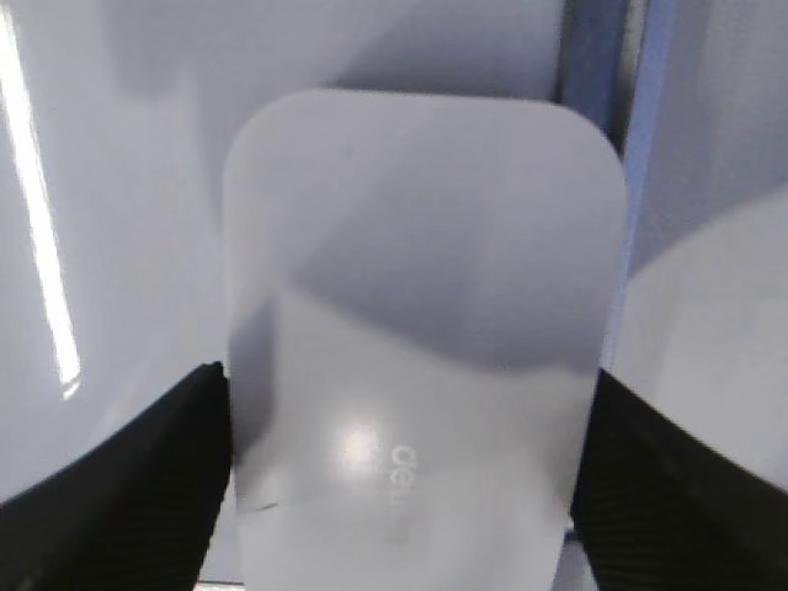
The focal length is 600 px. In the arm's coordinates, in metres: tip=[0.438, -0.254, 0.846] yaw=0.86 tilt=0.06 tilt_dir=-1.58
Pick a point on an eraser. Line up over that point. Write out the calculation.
Eraser: pixel (420, 344)
Where the gripper would land: (391, 399)
Offset right in the image ≈ 0.005 m
Offset up in the image ≈ 0.023 m
Image right, in the arm's axes = (cos(yaw), sin(yaw)) = (cos(0.86), sin(0.86)) = (0.652, 0.758)
Image up, in the arm's axes = (-sin(yaw), cos(yaw)) = (-0.758, 0.652)
Move = offset right * image right + offset up * image up = 0.005 * (0.652, 0.758) + 0.023 * (-0.758, 0.652) = (-0.014, 0.019) m
Target = tip + move = (0.438, -0.254) + (-0.014, 0.019) = (0.424, -0.235) m
Distance to move = sqrt((-0.014)^2 + 0.019^2) = 0.024 m
Lined up to begin with (within 0.02 m)? 0.024 >= 0.02, so no
